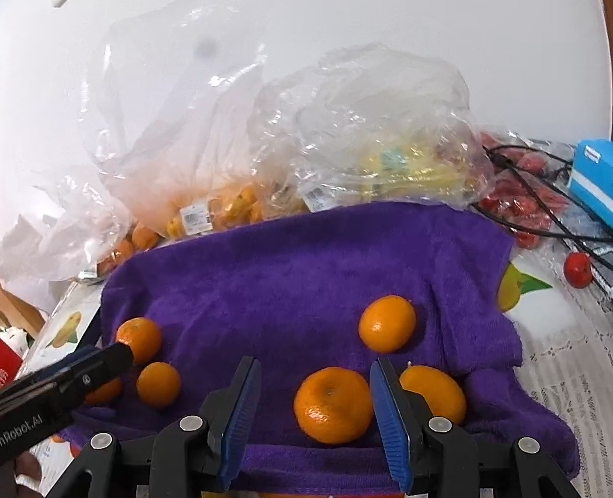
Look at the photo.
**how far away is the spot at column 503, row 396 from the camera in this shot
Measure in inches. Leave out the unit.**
4.1

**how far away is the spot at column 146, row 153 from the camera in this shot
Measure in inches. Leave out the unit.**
7.5

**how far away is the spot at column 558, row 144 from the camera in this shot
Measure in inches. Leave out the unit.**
11.4

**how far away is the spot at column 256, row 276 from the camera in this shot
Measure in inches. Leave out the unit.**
10.9

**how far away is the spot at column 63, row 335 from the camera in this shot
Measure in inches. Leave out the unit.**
12.3

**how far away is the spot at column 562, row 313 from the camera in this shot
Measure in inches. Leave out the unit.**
6.0

